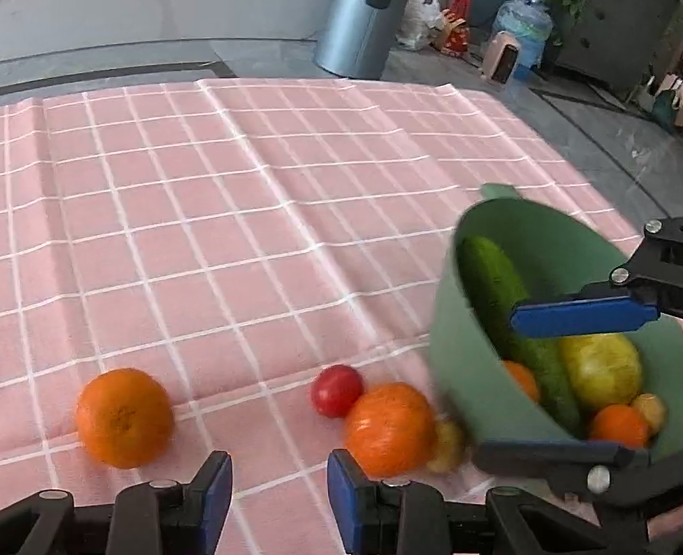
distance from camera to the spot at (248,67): 1470 mm.
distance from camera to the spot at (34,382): 215 mm.
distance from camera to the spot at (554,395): 266 mm.
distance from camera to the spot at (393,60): 1879 mm.
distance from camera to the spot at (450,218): 425 mm.
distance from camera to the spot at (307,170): 407 mm.
